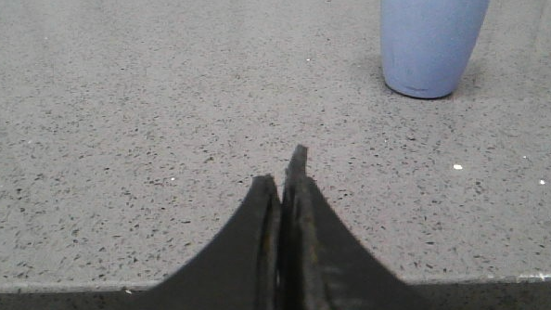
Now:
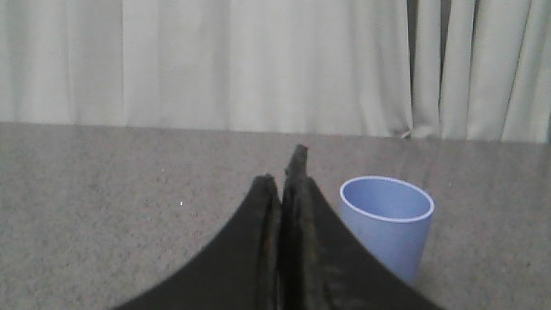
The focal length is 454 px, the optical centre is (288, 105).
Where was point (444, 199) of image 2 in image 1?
[494, 14]
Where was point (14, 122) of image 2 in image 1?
out of view
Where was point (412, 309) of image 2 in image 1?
on the gripper
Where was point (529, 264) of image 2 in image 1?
out of view
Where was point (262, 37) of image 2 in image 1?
out of view
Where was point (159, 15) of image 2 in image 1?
out of view
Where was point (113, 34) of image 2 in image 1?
out of view
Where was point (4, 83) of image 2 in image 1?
out of view
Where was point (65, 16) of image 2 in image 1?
out of view
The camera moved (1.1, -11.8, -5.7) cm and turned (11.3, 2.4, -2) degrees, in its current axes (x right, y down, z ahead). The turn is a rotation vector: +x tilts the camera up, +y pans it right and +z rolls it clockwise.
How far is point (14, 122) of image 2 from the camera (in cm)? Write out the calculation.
Match in image 1: out of view, so can't triangulate
Estimated depth ≈ 80.3 cm
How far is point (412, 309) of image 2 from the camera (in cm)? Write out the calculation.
Match in image 1: it moves with the camera, so can't triangulate
Estimated depth ≈ 6.5 cm
